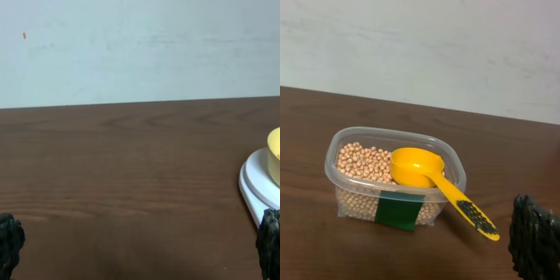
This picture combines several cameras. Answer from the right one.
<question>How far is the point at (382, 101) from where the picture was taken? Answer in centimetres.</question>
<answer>60.3 centimetres</answer>
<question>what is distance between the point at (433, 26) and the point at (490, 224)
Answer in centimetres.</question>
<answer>45.5 centimetres</answer>
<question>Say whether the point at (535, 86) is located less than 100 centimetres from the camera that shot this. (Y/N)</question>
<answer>Y</answer>
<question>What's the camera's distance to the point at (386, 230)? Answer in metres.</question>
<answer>0.289 metres</answer>
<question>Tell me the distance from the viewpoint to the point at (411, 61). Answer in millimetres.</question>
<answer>581 millimetres</answer>
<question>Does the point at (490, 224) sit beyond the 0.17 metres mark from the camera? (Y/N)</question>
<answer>Y</answer>
